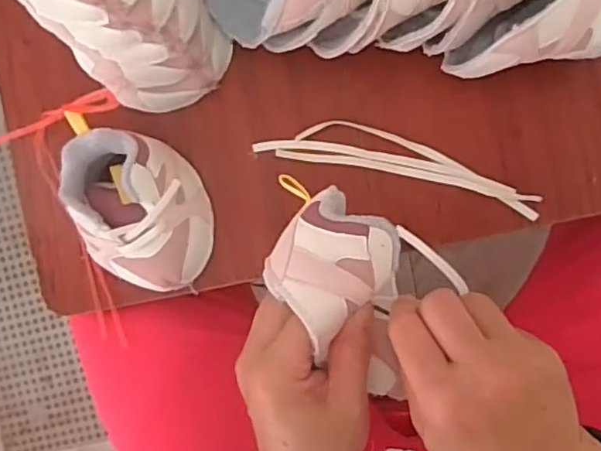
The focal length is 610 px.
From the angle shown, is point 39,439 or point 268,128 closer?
point 268,128

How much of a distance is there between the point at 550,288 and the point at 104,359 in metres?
0.400

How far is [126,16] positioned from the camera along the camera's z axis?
385 mm

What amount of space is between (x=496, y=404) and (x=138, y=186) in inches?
11.69

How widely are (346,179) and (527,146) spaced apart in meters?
0.140

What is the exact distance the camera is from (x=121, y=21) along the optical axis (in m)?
0.391

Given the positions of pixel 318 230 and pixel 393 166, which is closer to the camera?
pixel 318 230

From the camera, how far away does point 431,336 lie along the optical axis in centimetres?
29.2

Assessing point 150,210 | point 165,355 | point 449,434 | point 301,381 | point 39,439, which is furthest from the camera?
point 39,439

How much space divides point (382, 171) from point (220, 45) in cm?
16.2

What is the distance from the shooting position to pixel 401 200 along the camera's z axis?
48.5 centimetres

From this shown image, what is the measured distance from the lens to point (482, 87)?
46.6 centimetres

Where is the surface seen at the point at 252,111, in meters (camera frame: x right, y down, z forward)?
(-0.038, -0.091, 0.495)

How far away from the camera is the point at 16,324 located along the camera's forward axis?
1.105 m

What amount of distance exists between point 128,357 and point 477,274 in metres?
0.622

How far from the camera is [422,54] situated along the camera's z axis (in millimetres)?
469

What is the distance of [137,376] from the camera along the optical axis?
517mm

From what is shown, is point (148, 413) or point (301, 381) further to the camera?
point (148, 413)

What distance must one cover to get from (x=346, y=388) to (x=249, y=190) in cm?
22.6

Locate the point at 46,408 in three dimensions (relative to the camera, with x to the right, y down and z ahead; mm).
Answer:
(-462, 334, 1086)

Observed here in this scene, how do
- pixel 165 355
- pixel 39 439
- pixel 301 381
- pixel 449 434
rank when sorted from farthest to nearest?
pixel 39 439 → pixel 165 355 → pixel 301 381 → pixel 449 434

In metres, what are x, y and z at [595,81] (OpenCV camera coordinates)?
(0.221, -0.107, 0.465)

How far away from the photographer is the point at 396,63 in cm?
47.4
